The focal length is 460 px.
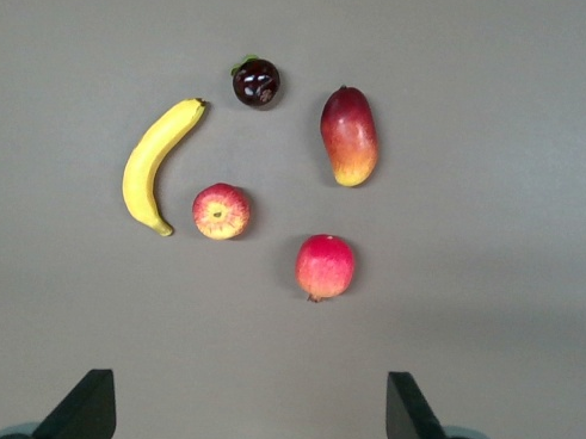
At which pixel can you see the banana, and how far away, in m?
(154, 162), 0.610 m

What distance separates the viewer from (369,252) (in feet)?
2.048

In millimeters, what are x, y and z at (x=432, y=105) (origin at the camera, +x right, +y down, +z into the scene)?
(181, -148, 606)

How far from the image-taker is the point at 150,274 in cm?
65.2

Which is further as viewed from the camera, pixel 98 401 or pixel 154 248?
pixel 154 248

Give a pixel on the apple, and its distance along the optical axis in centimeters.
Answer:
(222,211), 57.6 centimeters

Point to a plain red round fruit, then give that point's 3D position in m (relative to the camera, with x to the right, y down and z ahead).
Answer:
[325,266], at (0.039, 0.058, 0.567)

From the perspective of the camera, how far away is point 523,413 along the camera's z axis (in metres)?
0.619

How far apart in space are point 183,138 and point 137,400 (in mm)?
384

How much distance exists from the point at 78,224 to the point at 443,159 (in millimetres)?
516

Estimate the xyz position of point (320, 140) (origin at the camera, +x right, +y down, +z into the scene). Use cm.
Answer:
(3.6, -10.6, 62.1)

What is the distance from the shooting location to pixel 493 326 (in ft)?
2.020

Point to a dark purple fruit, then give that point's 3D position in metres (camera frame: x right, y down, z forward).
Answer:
[256, 82], at (-0.047, -0.171, 0.579)

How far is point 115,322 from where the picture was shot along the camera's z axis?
2.169ft

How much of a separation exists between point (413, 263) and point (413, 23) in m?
0.313

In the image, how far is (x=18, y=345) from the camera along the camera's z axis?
676mm

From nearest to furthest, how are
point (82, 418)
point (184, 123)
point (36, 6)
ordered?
1. point (82, 418)
2. point (184, 123)
3. point (36, 6)

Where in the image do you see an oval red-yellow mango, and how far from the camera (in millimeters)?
(349, 136), 564 millimeters

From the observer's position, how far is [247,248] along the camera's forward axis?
0.638 m

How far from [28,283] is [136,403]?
0.240m

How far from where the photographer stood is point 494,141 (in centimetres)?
60.2

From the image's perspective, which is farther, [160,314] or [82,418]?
[160,314]
